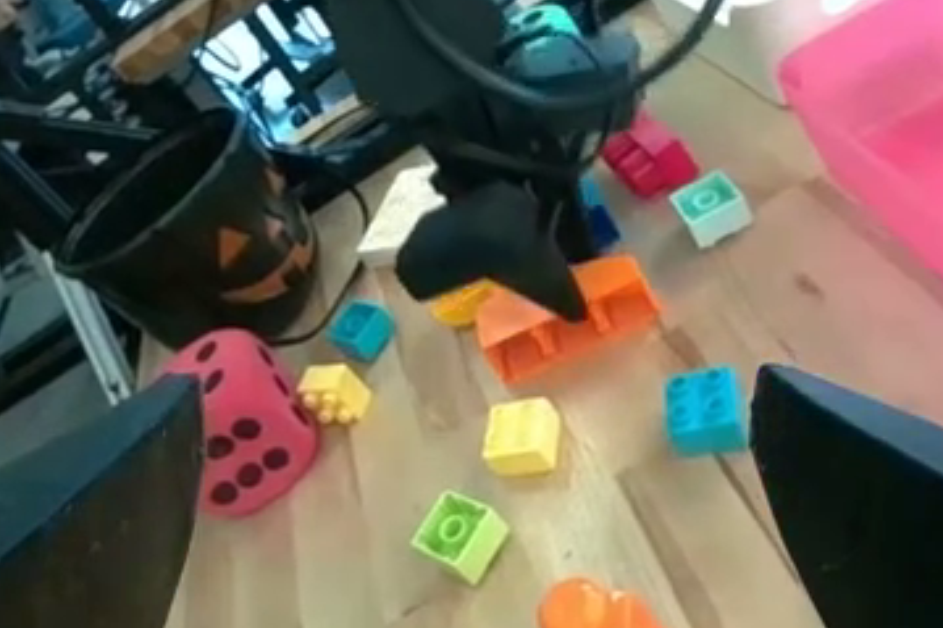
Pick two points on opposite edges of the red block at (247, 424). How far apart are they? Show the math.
Real span ~ 10.5 cm
Edges: (222, 332), (269, 502)
Apparent span = sqrt((269 - 222)**2 + (502 - 332)**2) = 176 px
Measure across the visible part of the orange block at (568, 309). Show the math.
Real span ~ 9.2 cm
Edges: (482, 346), (642, 278)
Apparent span = sqrt((642 - 482)**2 + (346 - 278)**2) = 174 px
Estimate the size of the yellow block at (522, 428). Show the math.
Real span ~ 3.7 cm
Edges: (522, 400), (522, 474)
Apparent span = 474 - 400 = 74 px
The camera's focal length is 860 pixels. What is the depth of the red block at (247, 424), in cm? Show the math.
Depth = focal length * real span / apparent span = 860 * 10.5 / 176 = 51.3 cm
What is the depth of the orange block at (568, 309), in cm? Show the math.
Depth = focal length * real span / apparent span = 860 * 9.2 / 174 = 45.5 cm
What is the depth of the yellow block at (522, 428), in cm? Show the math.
Depth = focal length * real span / apparent span = 860 * 3.7 / 74 = 43.0 cm
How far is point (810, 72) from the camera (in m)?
0.445
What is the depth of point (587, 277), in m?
0.465
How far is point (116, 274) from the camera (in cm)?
56.7
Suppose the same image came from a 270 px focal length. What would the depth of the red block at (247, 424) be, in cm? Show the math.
Depth = focal length * real span / apparent span = 270 * 10.5 / 176 = 16.1 cm
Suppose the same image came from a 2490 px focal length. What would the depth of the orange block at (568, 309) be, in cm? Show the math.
Depth = focal length * real span / apparent span = 2490 * 9.2 / 174 = 131.7 cm
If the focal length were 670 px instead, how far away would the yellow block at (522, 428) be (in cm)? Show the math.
Depth = focal length * real span / apparent span = 670 * 3.7 / 74 = 33.5 cm
